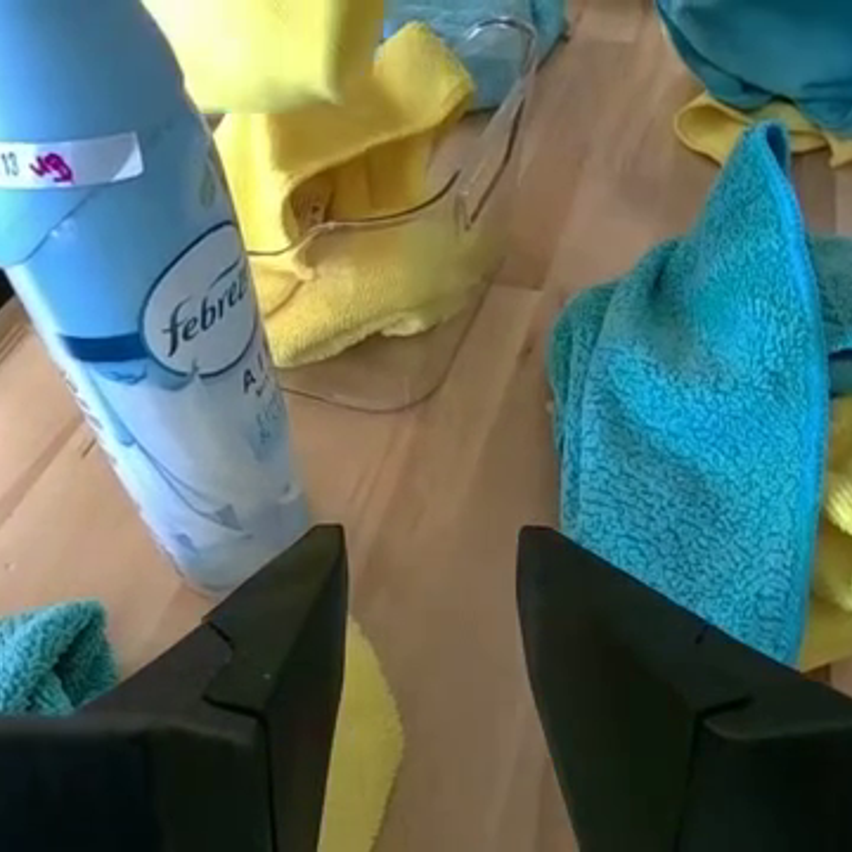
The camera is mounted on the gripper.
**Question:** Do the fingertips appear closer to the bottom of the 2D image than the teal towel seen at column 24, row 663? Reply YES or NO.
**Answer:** NO.

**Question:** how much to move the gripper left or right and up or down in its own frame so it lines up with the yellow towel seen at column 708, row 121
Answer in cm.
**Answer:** Move 18.9 cm to the right and 7.5 cm up.

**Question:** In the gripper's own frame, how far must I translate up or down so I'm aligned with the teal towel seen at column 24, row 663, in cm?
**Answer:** The up/down move of the end effector in its own frame that lines it up with the teal towel seen at column 24, row 663 is 7.9 cm down.

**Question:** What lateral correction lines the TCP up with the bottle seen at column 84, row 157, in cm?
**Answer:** My estimate is 6.6 cm to the left.

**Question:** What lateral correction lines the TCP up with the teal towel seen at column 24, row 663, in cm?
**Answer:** My estimate is 10.7 cm to the left.

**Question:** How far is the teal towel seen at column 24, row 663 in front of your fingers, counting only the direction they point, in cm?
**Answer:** I'd say 8.2 cm.

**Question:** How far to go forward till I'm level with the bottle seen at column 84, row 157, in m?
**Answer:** 0.062 m from the fingertips.

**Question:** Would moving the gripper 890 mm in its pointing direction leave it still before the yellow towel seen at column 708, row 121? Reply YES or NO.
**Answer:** NO

